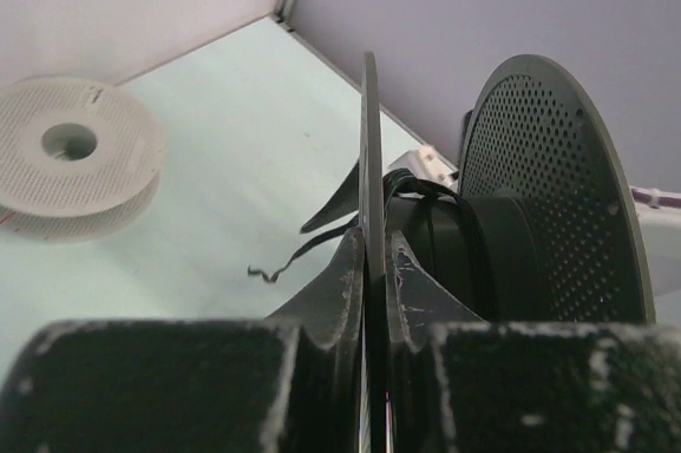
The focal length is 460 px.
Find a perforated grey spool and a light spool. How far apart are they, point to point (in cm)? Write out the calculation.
Perforated grey spool: pixel (538, 148), depth ≈ 17.1 cm
Light spool: pixel (83, 148), depth ≈ 56.2 cm
Difference in the image plane ≈ 42.7 cm
Depth difference = 56.2 - 17.1 = 39.1 cm
Straight-line distance = sqrt(difference in the image plane^2 + depth difference^2) = sqrt(42.7^2 + 39.1^2) = 57.9 cm
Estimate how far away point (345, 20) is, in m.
0.913
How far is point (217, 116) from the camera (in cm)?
72.8
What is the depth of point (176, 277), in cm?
56.7
